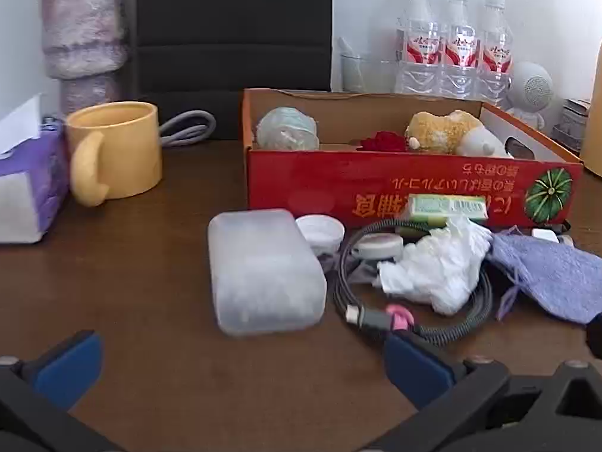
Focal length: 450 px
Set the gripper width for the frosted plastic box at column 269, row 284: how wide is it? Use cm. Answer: Approximately 6.5 cm.
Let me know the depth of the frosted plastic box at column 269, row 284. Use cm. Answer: The frosted plastic box at column 269, row 284 sits about 25.7 cm away.
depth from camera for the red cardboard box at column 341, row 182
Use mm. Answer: Maybe 352 mm.
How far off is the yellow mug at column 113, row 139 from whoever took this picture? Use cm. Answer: Estimated at 40.0 cm.
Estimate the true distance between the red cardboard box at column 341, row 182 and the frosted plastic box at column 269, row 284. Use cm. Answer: I'd say 13.3 cm.
